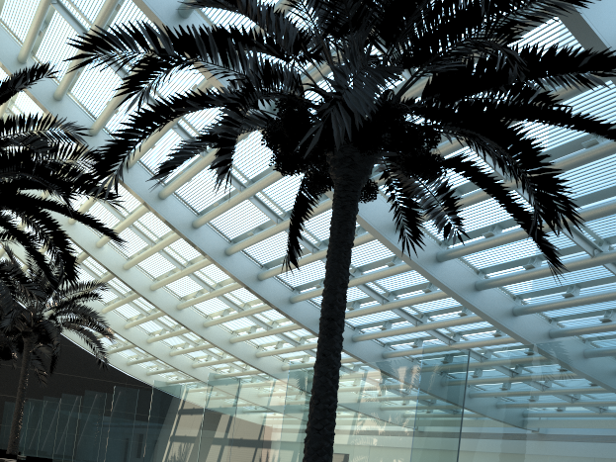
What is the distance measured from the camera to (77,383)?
119 ft

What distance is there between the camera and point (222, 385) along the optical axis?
12.8m

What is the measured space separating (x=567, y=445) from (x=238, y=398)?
7.06 meters

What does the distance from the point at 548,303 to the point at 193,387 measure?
251 inches

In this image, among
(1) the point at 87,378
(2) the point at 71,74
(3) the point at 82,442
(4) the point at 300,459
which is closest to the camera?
(4) the point at 300,459

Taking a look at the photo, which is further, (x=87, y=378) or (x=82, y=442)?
(x=87, y=378)

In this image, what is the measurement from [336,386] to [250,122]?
2946mm

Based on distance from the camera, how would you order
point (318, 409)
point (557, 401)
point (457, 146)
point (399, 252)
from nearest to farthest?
point (557, 401) < point (318, 409) < point (457, 146) < point (399, 252)

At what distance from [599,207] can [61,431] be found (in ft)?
51.8

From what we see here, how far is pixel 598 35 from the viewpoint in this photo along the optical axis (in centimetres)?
935

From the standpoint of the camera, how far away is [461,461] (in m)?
7.62

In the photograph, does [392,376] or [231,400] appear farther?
[231,400]

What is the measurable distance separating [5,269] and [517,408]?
12832 millimetres

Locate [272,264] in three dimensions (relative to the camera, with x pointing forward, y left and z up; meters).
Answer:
(20.41, 0.83, -0.79)

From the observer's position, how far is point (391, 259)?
17.2m

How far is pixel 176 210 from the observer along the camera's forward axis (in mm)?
19921

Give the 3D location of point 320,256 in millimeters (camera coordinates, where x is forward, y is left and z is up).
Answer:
(17709, -259, -525)

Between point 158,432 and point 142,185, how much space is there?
6525 mm

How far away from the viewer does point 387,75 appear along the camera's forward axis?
693cm

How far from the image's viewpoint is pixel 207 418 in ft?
41.2

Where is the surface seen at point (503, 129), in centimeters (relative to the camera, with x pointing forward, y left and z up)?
(773, -168, 85)

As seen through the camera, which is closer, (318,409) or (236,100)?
(236,100)

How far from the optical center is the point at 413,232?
1042 cm
